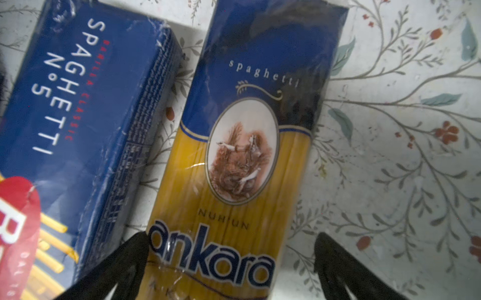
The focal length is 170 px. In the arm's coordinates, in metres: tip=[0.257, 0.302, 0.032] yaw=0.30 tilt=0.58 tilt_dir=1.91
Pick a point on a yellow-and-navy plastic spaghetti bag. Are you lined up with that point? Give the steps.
Yellow-and-navy plastic spaghetti bag: pixel (219, 223)
Spot straight below the gripper: (229, 242)
Offset right in the image ≈ -0.006 m
Offset up in the image ≈ 0.011 m
Image right, in the arm's axes = (cos(yaw), sin(yaw)) = (cos(0.30), sin(0.30)) = (0.955, 0.296)
Image up, in the arm's axes = (-sin(yaw), cos(yaw)) = (-0.296, 0.955)
Move = offset right * image right + offset up * image up = -0.006 * (0.955, 0.296) + 0.011 * (-0.296, 0.955) = (-0.009, 0.009) m
Target = tip + move = (0.257, 0.302) + (-0.009, 0.009) = (0.248, 0.311) m
Length of the move = sqrt((-0.009)^2 + 0.009^2) = 0.013 m
Lined up (within 0.02 m)? 0.013 < 0.02, so yes
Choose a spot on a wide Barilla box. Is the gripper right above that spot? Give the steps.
Wide Barilla box: pixel (81, 120)
Spot straight below the gripper: (229, 242)
Offset right in the image ≈ -0.073 m
Offset up in the image ≈ 0.061 m
Image right, in the arm's axes = (cos(yaw), sin(yaw)) = (cos(0.30), sin(0.30)) = (0.955, 0.296)
Image up, in the arm's axes = (-sin(yaw), cos(yaw)) = (-0.296, 0.955)
Move = offset right * image right + offset up * image up = -0.073 * (0.955, 0.296) + 0.061 * (-0.296, 0.955) = (-0.088, 0.037) m
Target = tip + move = (0.257, 0.302) + (-0.088, 0.037) = (0.169, 0.339) m
Length of the move = sqrt((-0.088)^2 + 0.037^2) = 0.095 m
Lined up (within 0.02 m)? 0.095 >= 0.02, so no
